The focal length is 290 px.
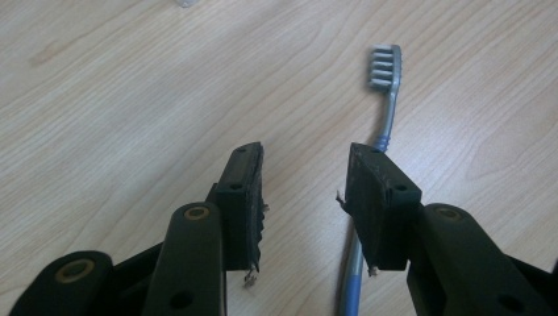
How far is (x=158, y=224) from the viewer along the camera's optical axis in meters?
0.167

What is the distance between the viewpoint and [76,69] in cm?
17.2

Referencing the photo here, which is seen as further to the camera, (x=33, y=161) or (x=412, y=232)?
(x=33, y=161)

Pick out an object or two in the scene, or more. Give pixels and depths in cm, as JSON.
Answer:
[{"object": "toothbrush", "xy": [388, 112], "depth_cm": 16.8}]

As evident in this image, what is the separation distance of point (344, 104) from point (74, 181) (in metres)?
0.167

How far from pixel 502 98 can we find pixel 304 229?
150 mm

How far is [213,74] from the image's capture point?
0.571 feet

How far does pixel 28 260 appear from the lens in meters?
0.163

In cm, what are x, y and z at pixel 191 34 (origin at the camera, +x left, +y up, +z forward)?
(5.4, 7.6, 17.5)

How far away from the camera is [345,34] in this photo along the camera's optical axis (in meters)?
0.179

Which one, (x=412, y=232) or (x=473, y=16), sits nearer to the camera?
(x=412, y=232)

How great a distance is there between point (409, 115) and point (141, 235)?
0.177m

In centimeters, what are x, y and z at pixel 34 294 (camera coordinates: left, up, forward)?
(4.4, -2.4, 5.1)

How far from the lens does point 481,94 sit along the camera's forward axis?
0.587ft

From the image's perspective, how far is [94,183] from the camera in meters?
0.167

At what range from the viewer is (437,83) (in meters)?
0.179

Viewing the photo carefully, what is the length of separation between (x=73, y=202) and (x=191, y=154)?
7.4 centimetres

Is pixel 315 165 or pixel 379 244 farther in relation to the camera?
pixel 315 165
